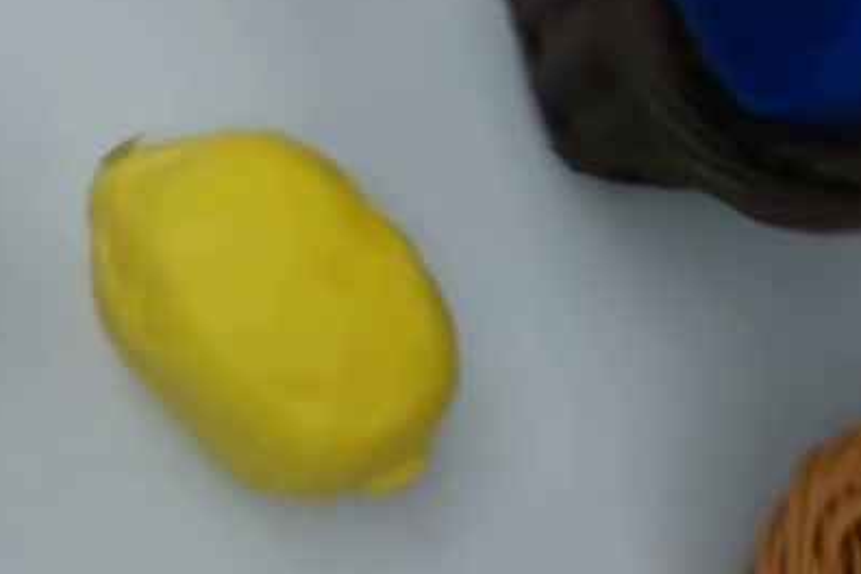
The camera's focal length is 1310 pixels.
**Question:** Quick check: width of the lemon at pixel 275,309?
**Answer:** Roughly 5.7 cm

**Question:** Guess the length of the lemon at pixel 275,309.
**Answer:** Roughly 9.0 cm

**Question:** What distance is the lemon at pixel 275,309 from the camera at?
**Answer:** Roughly 24.8 cm

